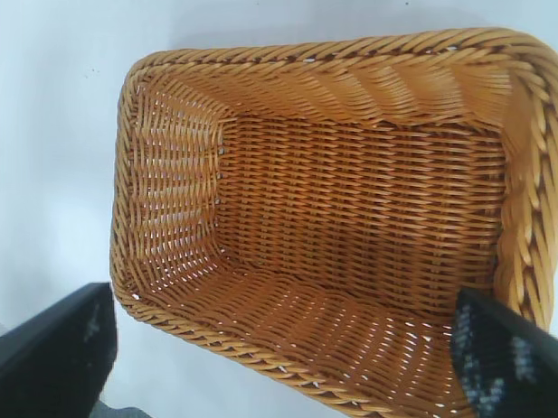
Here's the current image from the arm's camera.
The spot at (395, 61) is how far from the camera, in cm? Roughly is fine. 21
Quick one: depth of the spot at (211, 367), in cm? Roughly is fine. 41
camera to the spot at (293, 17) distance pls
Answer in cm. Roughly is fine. 34
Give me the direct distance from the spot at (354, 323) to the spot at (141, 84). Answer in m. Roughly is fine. 0.22
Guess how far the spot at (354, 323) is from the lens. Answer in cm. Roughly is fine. 29
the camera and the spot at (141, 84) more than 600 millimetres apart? no
